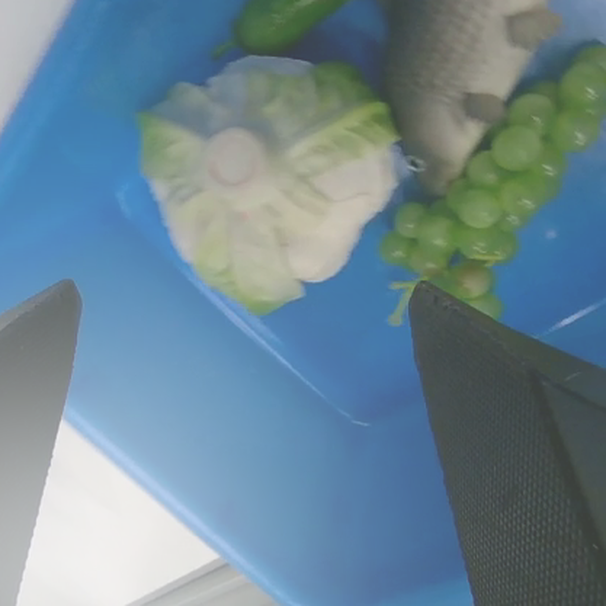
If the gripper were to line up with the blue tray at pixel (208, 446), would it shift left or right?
left
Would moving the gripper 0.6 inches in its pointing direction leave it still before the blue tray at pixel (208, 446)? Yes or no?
yes
